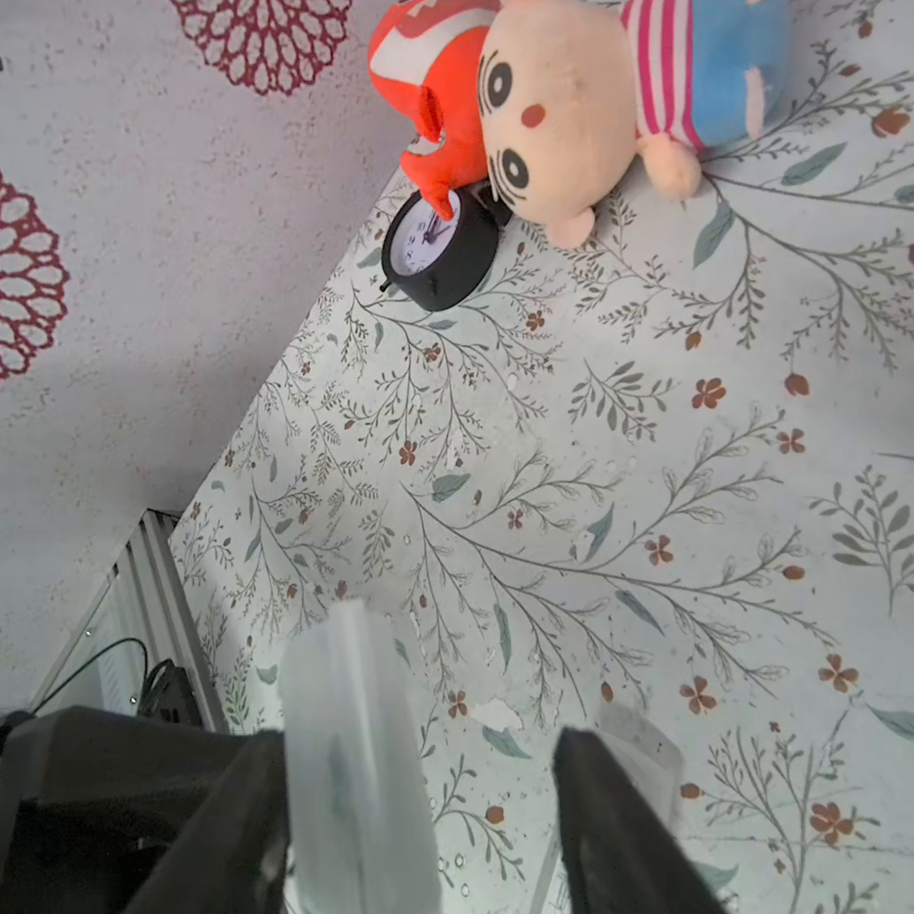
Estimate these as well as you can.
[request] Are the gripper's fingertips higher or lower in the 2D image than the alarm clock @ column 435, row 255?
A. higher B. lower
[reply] B. lower
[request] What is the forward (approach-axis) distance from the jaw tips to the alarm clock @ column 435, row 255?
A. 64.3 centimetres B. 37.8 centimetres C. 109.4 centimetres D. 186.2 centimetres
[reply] B. 37.8 centimetres
